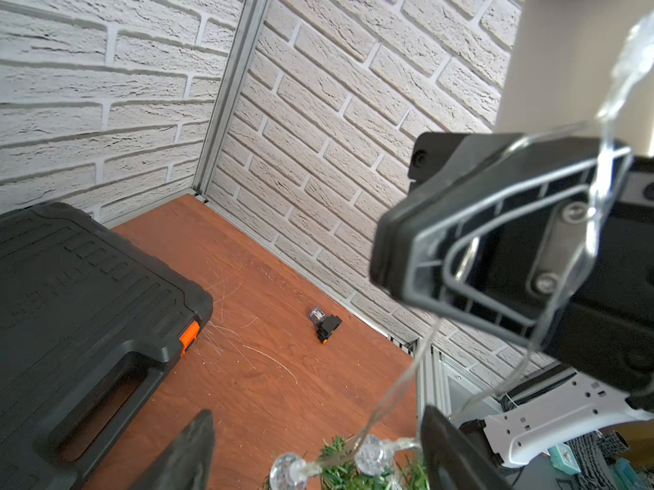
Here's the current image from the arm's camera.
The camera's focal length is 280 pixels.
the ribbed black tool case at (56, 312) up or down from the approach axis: down
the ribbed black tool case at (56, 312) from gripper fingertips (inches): 14.6
